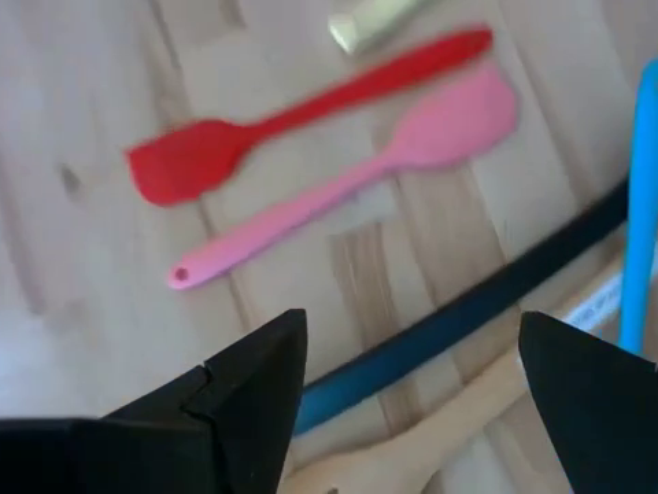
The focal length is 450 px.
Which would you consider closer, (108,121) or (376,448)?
(376,448)

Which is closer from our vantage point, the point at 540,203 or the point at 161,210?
the point at 540,203

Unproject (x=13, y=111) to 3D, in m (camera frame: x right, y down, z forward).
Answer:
(-0.184, -0.079, 0.279)

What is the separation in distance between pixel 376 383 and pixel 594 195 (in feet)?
0.475

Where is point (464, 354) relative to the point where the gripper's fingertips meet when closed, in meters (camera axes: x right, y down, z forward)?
(0.048, 0.036, 0.115)

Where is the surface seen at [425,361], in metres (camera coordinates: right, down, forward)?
(0.048, 0.057, 0.215)

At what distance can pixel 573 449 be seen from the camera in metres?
0.079

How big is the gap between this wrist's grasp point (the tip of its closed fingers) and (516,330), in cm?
13.3

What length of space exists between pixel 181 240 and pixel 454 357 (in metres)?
0.162

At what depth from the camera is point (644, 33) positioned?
8.26 inches

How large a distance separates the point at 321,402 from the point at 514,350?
9.9 centimetres

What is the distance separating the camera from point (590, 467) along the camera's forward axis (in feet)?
0.243

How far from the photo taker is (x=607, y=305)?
20.0cm

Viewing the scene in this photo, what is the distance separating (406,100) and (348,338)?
5.09 inches

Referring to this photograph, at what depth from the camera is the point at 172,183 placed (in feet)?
0.831

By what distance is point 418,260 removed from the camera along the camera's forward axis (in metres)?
0.230

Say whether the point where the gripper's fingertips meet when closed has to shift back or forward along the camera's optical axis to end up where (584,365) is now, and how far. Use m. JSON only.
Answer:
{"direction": "back", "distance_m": 0.033}

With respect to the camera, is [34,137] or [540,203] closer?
[540,203]

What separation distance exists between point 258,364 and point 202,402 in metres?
0.014

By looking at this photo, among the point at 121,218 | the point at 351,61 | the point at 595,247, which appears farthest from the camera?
the point at 121,218

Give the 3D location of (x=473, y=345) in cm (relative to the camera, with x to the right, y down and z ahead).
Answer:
(7.5, 5.1, 22.2)

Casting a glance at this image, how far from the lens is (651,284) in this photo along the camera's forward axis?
0.206 metres

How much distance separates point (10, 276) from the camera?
0.909 feet

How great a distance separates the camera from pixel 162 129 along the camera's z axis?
261mm

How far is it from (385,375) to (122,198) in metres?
0.177

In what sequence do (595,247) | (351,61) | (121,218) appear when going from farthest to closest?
1. (121,218)
2. (351,61)
3. (595,247)

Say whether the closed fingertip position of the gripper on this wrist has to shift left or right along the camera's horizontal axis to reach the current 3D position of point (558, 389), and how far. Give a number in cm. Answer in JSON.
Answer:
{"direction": "right", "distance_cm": 2.4}
